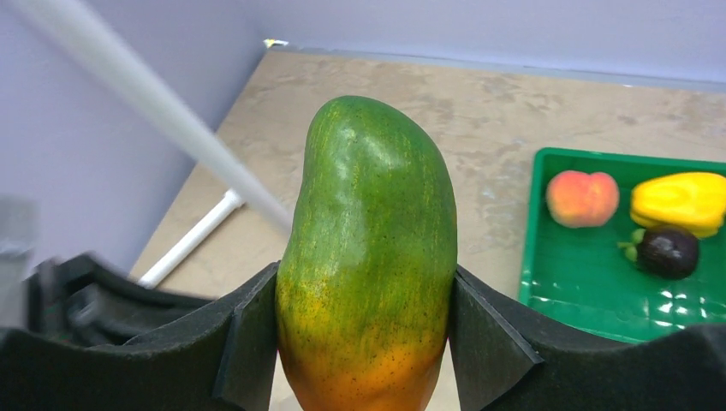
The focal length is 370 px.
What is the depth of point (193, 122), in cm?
28.5
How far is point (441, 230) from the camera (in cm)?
11.9
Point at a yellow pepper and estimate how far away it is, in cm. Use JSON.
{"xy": [681, 201], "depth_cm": 42.2}
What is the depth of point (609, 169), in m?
0.476
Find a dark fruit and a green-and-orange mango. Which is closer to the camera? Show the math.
Dark fruit: pixel (668, 250), depth: about 40.5 cm
Green-and-orange mango: pixel (370, 248), depth: about 11.0 cm
Comparison: 11.0 < 40.5
Closer to the camera: green-and-orange mango
